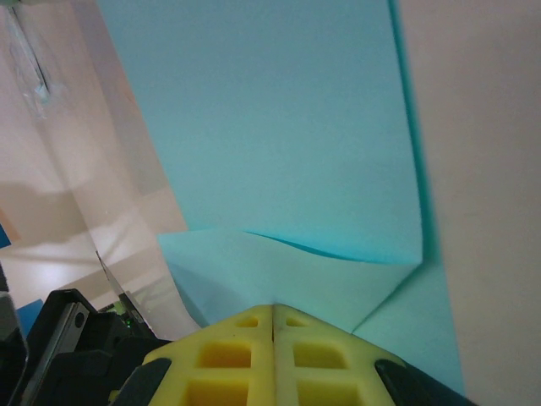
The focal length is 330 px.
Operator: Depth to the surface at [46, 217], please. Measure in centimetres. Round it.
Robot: About 64 cm.
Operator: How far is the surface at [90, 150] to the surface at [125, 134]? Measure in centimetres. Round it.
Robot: Best guess: 13 cm.
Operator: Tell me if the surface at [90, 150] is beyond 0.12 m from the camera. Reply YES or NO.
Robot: YES
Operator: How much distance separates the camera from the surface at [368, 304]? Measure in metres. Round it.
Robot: Somewhere near 0.06 m.
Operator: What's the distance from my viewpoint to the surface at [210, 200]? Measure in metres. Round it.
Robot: I'd say 0.11 m.
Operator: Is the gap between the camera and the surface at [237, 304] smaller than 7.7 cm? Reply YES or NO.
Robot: NO
